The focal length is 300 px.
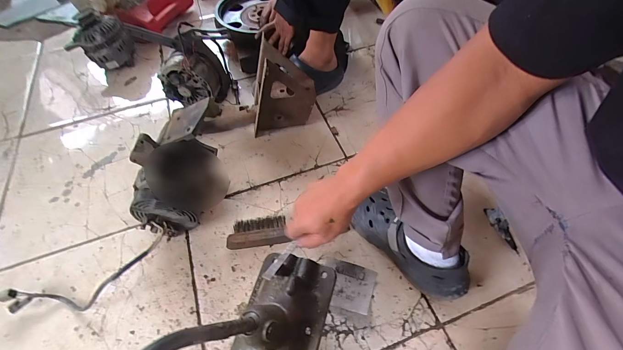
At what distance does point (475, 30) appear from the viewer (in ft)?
1.11

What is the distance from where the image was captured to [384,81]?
0.41 meters

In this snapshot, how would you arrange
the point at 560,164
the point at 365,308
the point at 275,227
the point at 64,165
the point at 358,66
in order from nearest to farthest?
the point at 560,164 < the point at 365,308 < the point at 275,227 < the point at 64,165 < the point at 358,66

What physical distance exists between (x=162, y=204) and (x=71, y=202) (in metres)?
0.32

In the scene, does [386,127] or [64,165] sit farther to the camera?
[64,165]

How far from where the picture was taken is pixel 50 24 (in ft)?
3.78

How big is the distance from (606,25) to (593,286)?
0.18 meters

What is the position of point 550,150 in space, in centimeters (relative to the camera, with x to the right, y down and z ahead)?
(23.2, -2.3, 29.4)

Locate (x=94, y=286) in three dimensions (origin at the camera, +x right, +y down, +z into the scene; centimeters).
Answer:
(-42.7, 22.0, 59.7)

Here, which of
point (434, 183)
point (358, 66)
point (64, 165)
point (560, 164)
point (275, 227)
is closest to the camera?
point (560, 164)

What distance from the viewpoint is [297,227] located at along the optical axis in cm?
41.5

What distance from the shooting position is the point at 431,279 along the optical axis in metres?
0.53

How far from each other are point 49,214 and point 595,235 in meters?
0.94

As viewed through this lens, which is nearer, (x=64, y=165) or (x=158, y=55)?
(x=64, y=165)

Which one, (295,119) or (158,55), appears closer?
(295,119)

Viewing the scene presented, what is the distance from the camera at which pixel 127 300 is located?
1.888 ft

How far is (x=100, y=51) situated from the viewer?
0.91 metres

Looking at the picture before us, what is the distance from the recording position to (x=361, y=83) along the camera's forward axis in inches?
35.79

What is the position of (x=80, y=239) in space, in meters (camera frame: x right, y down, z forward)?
(-0.496, 0.140, 0.651)

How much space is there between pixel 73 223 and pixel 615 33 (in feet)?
2.92

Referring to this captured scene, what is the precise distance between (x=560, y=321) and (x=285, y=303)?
13.21 inches

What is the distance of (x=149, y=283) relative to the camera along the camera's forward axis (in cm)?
59.4

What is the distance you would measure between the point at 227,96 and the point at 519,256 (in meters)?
0.81
